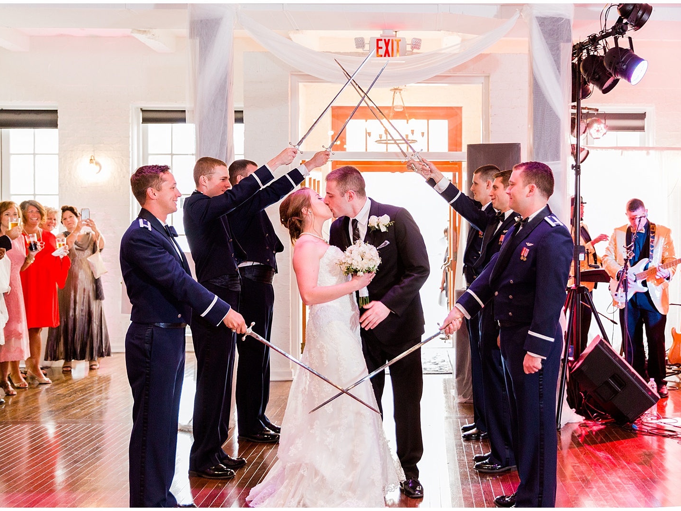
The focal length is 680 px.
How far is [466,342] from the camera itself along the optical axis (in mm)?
5856

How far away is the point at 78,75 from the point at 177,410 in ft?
21.8

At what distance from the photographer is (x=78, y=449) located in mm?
4460

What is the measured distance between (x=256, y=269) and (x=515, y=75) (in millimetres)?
3839

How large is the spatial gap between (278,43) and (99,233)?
3.53m

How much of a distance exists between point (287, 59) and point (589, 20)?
253 centimetres

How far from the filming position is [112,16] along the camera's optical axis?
5648 mm

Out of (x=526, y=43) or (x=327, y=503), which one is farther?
(x=526, y=43)

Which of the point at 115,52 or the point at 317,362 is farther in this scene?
the point at 115,52

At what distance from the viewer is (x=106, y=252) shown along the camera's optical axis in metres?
8.66

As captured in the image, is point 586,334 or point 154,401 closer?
point 154,401

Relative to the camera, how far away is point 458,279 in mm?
7898

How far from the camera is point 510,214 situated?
165 inches

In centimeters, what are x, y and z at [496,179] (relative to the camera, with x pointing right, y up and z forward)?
(101, 49, 441)

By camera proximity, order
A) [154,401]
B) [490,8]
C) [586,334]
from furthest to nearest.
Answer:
1. [586,334]
2. [490,8]
3. [154,401]

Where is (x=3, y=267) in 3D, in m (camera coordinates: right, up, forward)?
(-2.90, -0.11, 5.77)

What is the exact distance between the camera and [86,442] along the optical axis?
4.64 m

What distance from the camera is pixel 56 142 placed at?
8.93 m

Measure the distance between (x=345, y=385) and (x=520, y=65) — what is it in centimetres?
468

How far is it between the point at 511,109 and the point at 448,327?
161 inches

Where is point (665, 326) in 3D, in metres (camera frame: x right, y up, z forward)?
(3.41, -0.74, 7.17)

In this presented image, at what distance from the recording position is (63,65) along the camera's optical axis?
28.2 feet

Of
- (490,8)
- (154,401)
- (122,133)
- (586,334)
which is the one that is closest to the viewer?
(154,401)
